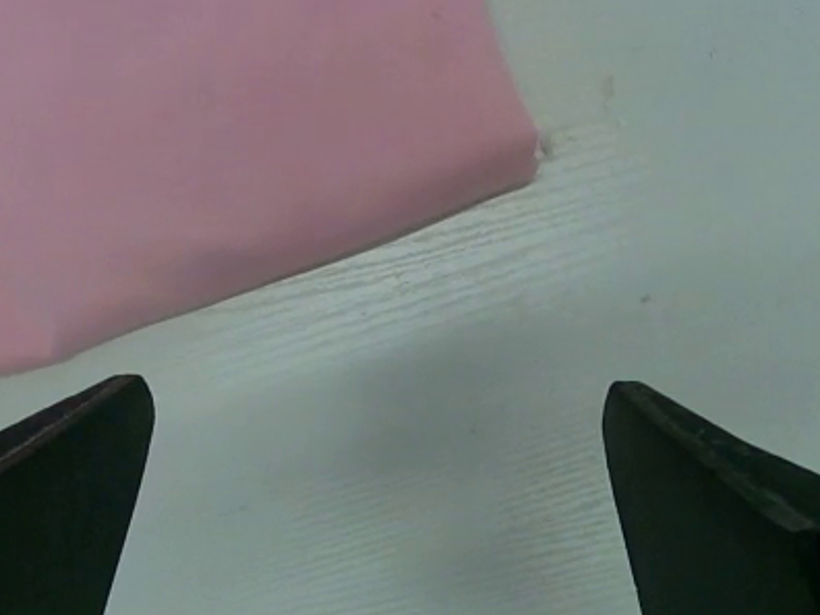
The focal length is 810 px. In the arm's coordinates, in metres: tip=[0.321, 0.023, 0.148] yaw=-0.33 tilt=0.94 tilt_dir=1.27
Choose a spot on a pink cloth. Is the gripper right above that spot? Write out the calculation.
Pink cloth: pixel (108, 63)
Going straight down, the gripper lands at: (407, 374)
Offset right in the picture ≈ -0.105 m
Offset up in the picture ≈ 0.108 m
Picture right, in the arm's axes = (cos(yaw), sin(yaw)) = (cos(-0.33), sin(-0.33)) = (0.946, -0.324)
Picture up, in the arm's axes = (-sin(yaw), cos(yaw)) = (0.324, 0.946)
Move = offset right × picture right + offset up × picture up = -0.105 × (0.946, -0.324) + 0.108 × (0.324, 0.946) = (-0.064, 0.136) m
Target = tip + move = (0.321, 0.023) + (-0.064, 0.136) = (0.257, 0.159) m
Length of the move = √((-0.064)² + 0.136²) = 0.150 m
Lined up (within 0.02 m)? 0.150 ≥ 0.02, so no
